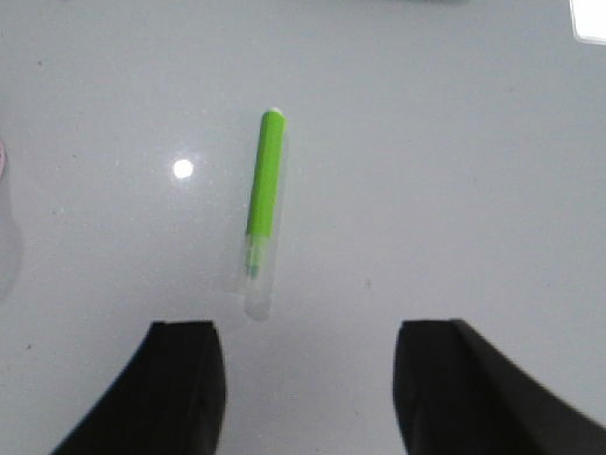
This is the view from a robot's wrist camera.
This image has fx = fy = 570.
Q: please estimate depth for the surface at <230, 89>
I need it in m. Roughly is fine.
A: The surface at <230, 89> sits about 0.41 meters away.
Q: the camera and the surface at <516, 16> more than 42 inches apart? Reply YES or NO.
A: NO
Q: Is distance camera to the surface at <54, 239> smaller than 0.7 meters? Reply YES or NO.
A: YES
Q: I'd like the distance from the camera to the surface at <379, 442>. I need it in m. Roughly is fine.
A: 0.32 meters, roughly.
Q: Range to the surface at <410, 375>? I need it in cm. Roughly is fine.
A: Around 10 centimeters.
